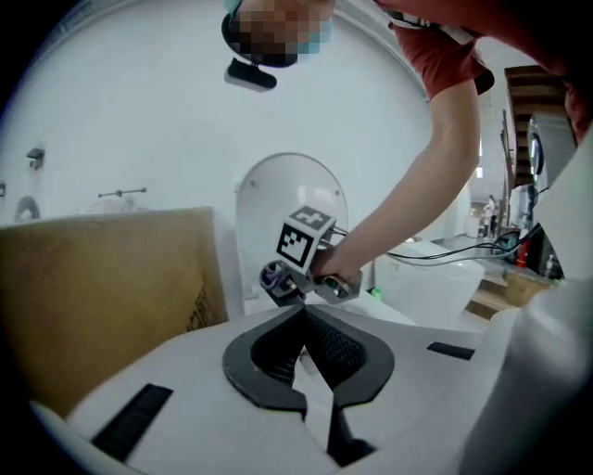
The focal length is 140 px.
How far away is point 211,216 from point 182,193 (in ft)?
0.474

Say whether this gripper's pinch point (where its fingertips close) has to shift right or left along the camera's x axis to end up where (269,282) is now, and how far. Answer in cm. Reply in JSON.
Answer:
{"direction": "left", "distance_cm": 6.6}

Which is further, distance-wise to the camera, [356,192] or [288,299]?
[356,192]

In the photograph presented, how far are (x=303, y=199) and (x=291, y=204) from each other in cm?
4.1

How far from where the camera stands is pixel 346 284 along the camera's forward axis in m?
0.204

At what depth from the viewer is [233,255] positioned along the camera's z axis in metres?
0.539

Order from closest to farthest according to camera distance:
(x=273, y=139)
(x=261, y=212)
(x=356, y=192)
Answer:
(x=261, y=212) → (x=273, y=139) → (x=356, y=192)

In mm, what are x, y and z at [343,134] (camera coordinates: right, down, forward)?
(255, -596, 690)

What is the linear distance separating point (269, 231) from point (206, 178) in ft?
1.110

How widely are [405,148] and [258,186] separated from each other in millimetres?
1462

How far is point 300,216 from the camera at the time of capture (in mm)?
184

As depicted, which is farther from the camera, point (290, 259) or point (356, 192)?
point (356, 192)

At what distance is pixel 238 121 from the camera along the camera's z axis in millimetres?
456

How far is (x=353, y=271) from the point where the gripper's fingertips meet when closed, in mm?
110

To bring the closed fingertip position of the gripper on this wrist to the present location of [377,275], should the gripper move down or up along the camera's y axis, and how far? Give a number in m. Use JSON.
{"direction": "down", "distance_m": 0.199}

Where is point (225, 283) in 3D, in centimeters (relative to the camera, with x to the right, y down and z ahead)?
(-31.4, 20.1, 53.7)

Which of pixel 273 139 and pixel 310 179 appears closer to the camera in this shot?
pixel 310 179

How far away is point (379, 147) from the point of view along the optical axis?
2.757 feet

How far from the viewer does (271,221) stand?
0.383m

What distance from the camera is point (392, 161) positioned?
3.047 ft

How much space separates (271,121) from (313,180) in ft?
1.269

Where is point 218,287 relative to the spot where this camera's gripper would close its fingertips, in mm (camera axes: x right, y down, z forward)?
(-292, 125, 323)

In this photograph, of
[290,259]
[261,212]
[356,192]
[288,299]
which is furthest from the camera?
[356,192]

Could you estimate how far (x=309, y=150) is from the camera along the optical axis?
2.041 ft

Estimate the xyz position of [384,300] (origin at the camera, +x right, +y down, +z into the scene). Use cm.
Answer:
(54.4, 41.2, 77.5)

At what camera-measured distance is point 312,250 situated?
16.7cm

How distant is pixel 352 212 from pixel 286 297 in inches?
27.91
